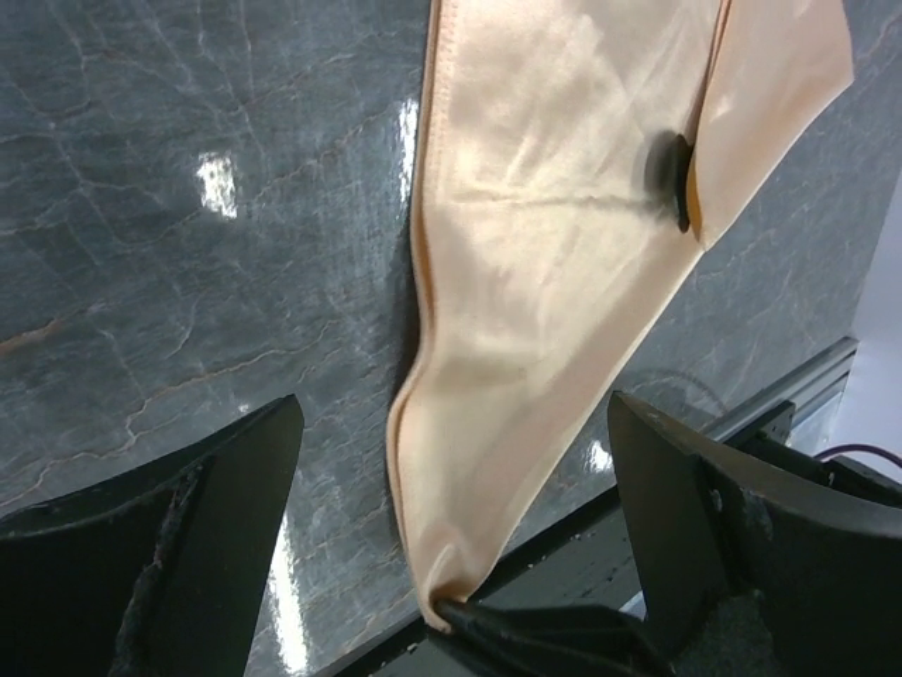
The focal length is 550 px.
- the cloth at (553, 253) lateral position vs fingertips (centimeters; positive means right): 5
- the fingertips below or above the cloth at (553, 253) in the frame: below
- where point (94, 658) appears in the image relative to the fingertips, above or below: below
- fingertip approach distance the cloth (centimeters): 12
